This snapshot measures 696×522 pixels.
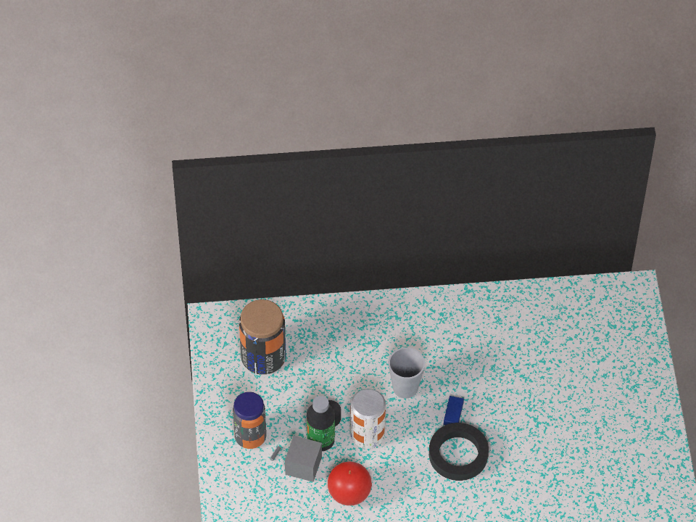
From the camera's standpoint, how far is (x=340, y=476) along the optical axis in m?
4.640

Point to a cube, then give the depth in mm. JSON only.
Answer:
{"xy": [303, 458], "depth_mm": 4682}

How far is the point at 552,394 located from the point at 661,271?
0.989 m

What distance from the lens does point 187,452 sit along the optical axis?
5459 millimetres

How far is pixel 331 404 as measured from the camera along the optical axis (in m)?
4.776

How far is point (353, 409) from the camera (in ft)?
15.315

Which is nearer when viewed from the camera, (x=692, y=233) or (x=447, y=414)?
(x=447, y=414)

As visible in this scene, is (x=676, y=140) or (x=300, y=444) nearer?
(x=300, y=444)

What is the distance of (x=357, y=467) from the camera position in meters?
4.651

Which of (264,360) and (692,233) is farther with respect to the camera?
(692,233)

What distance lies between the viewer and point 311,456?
4685 mm

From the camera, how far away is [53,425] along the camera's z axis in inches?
216.34

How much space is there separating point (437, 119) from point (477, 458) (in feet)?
4.735

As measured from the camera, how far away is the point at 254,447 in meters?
4.748

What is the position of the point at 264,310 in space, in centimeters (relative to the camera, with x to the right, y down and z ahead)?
(-15.9, 9.5, 475.8)

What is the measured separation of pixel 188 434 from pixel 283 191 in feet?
2.483

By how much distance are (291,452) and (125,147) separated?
4.750ft

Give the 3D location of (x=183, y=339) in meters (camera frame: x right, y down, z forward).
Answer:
(-0.373, 0.178, 5.622)

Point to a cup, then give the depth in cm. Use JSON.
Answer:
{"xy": [406, 371], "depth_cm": 483.0}
